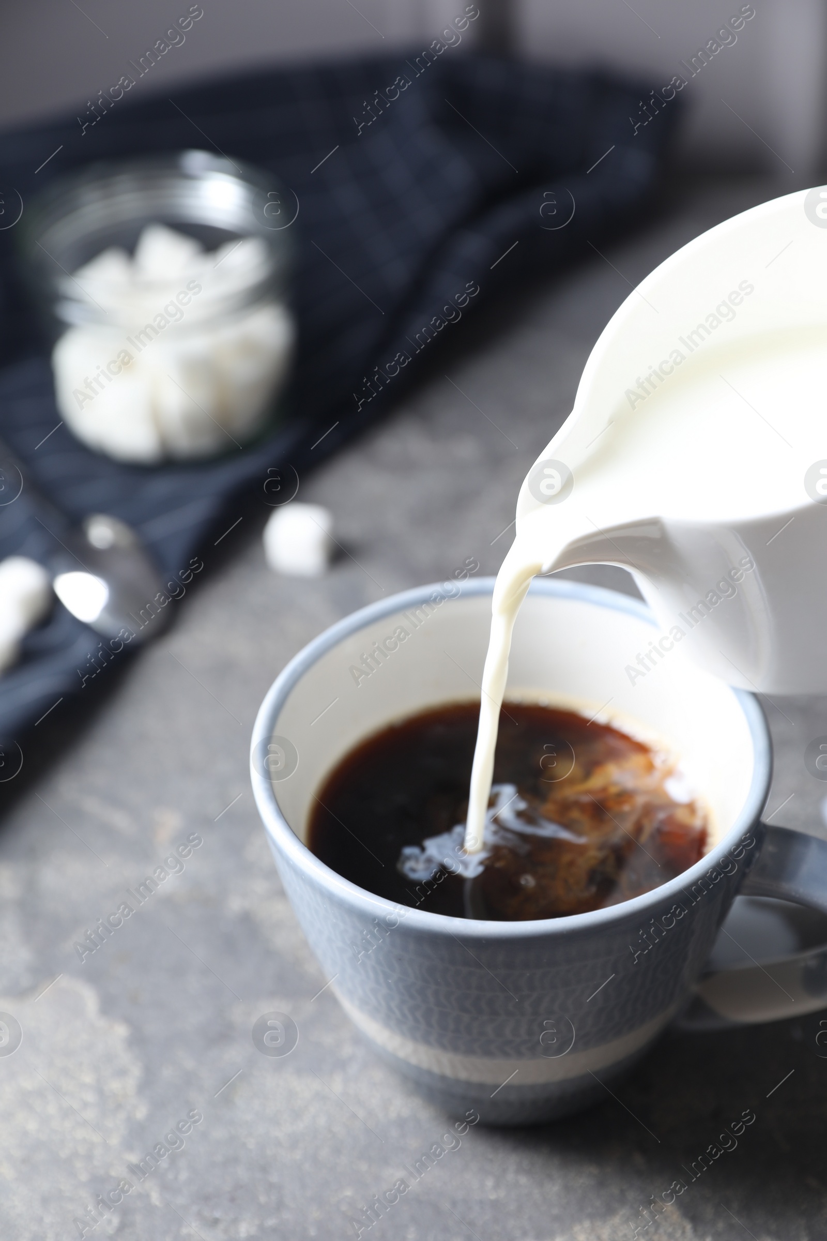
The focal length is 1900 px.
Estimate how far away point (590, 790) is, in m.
0.38
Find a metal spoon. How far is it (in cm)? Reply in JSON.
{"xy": [109, 580], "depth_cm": 47.5}
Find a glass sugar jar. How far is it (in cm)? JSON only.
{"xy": [165, 302], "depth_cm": 50.3}
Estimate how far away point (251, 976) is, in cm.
39.1
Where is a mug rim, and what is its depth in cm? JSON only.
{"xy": [444, 920], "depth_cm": 32.0}
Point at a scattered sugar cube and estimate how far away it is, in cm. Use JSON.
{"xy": [299, 540], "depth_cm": 48.1}
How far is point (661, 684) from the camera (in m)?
0.37
